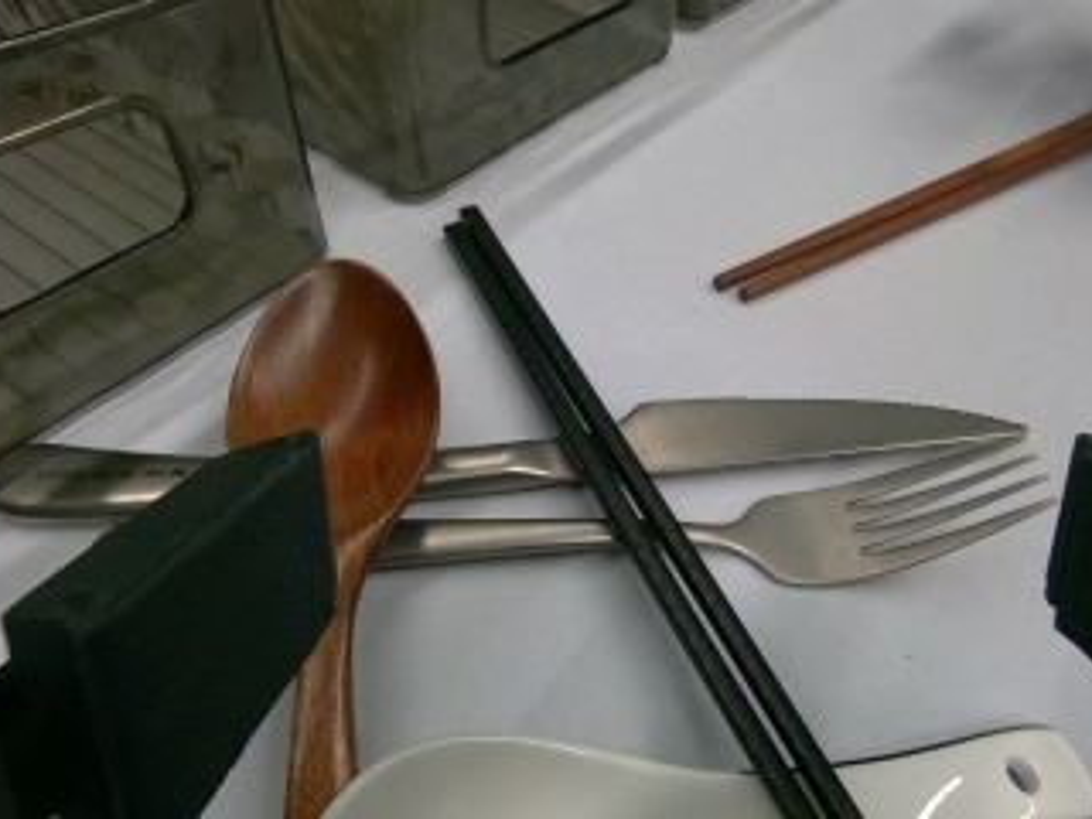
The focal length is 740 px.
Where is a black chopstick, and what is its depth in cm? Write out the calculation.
Pixel: (602, 452)
Edges: (621, 537), (667, 508)
Size in pixels = sqrt((667 - 621)^2 + (537 - 508)^2) = 54 px
True size ≈ 1.2 cm
Depth = focal length * true size / size in pixels = 740 * 1.2 / 54 = 16.4 cm
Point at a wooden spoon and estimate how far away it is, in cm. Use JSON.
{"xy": [336, 377], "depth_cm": 16.0}
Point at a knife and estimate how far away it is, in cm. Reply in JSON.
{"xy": [708, 435], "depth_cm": 17.7}
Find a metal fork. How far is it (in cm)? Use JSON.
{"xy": [827, 537], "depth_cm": 16.5}
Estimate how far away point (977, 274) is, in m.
0.237
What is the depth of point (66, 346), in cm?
15.5
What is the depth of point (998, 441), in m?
0.186
